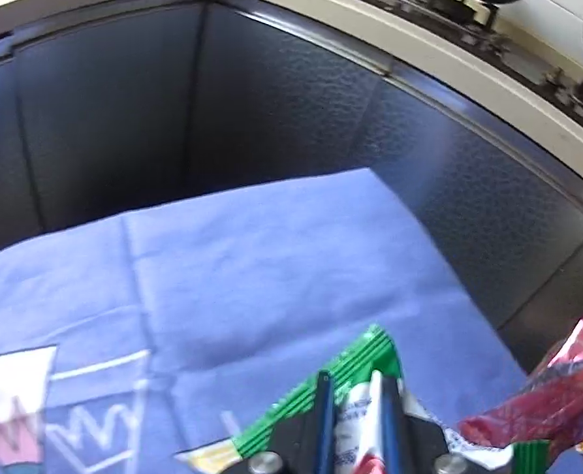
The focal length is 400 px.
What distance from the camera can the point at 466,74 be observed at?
452mm

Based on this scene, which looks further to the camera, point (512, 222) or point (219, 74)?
point (219, 74)

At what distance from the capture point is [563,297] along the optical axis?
0.513 meters

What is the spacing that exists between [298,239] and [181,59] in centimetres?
57.8

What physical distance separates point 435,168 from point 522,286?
23.4 cm

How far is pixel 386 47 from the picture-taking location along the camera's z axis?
1.652 feet

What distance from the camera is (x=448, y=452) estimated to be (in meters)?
0.074

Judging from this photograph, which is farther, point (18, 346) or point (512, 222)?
point (512, 222)

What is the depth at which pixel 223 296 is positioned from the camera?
10.19 inches

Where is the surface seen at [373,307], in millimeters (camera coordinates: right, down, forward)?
(57, 49, 273)

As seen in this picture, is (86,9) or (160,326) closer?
(160,326)

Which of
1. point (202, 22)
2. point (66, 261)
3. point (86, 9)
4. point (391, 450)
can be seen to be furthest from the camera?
point (202, 22)

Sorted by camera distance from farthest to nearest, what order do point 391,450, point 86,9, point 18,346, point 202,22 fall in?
point 202,22, point 86,9, point 18,346, point 391,450

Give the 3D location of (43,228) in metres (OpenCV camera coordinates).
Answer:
(-0.464, -0.032, 0.648)

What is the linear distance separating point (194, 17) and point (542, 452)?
2.585 feet

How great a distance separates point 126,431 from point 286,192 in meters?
0.227

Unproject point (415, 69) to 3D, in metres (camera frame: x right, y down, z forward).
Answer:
(0.163, -0.240, 0.513)

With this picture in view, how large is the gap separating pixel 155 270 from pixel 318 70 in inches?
18.21

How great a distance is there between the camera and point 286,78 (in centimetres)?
64.7

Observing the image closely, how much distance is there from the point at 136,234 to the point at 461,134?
0.439 meters

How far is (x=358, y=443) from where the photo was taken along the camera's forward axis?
0.091 meters

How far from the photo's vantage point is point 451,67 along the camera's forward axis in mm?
461

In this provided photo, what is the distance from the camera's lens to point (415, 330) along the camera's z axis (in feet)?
0.866
